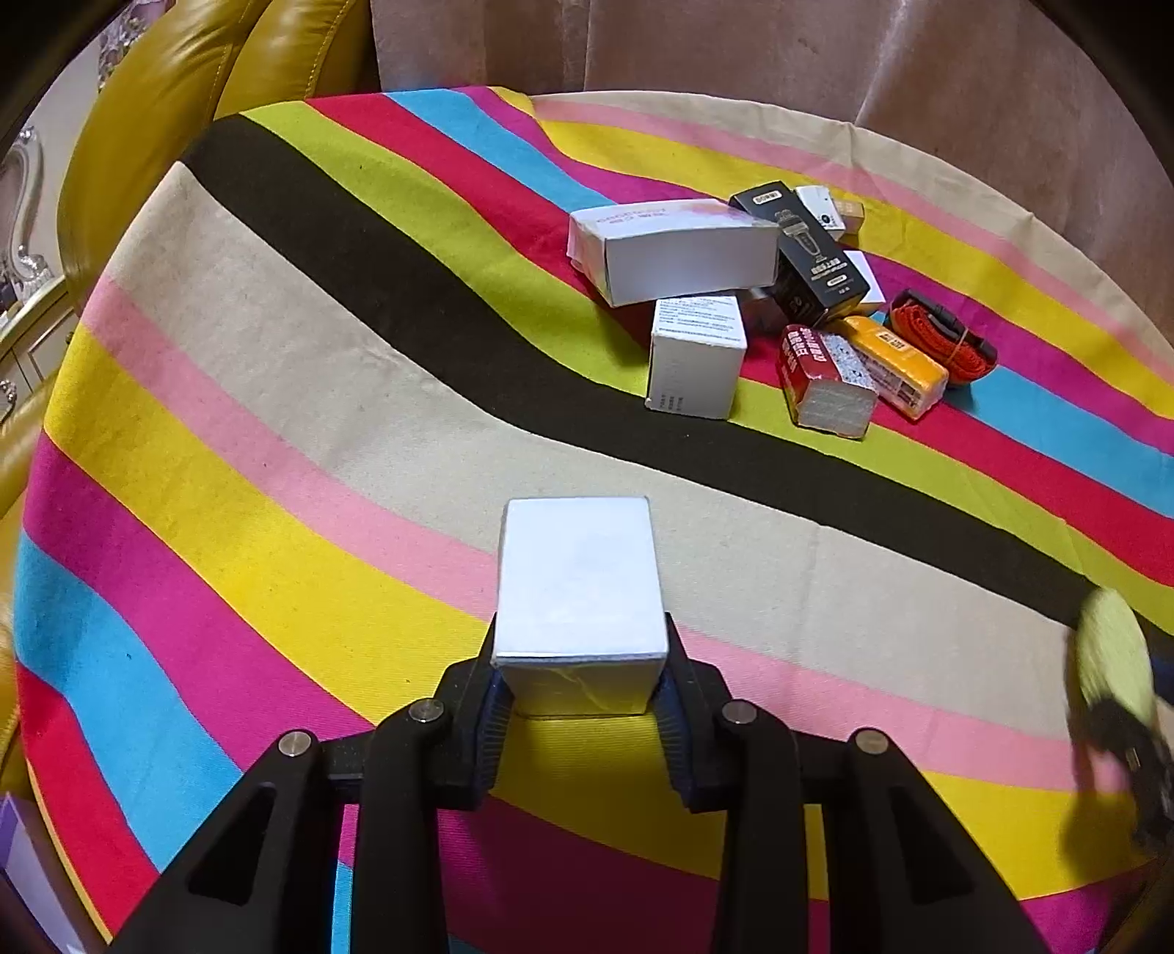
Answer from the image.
To grasp the small white cube box at <580, 641>, the gripper must open about 3 cm.
Depth-wise, of the striped cloth at <340, 343> and the small white cube box at <580, 641>, the nearer is the small white cube box.
